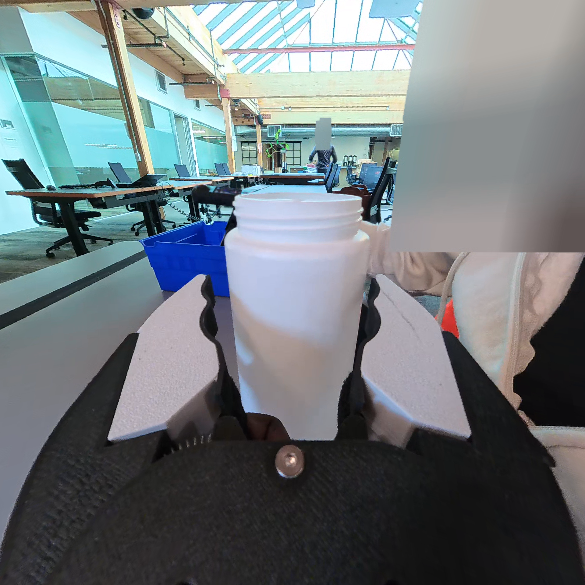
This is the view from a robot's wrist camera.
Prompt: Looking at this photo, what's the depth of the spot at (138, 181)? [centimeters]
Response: 246.7 cm

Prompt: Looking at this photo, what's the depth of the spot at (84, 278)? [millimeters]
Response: 539 mm

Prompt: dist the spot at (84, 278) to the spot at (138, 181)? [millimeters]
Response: 2470 mm

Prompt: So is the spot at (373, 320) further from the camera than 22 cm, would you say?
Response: no

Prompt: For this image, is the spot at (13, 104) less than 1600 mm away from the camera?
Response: no

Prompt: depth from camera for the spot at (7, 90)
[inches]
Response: 146.8 in

